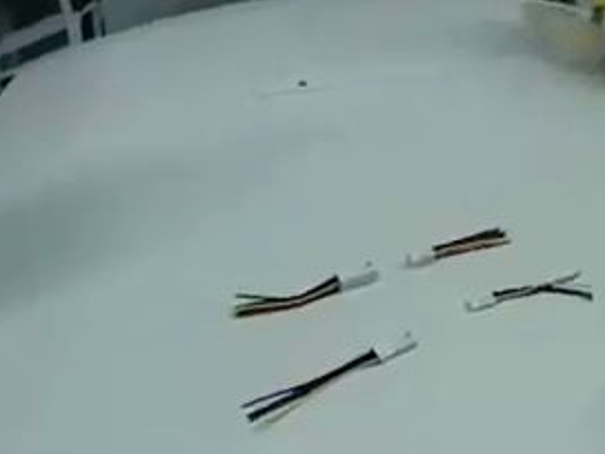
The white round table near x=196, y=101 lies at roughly 550 mm from the camera.
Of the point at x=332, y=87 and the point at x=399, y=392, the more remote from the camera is the point at x=332, y=87.
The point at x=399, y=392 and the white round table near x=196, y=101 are 441 mm apart.
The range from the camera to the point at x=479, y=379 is 230 mm.
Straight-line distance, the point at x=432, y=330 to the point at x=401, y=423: 65 mm.
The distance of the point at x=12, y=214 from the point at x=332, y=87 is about 377 mm.
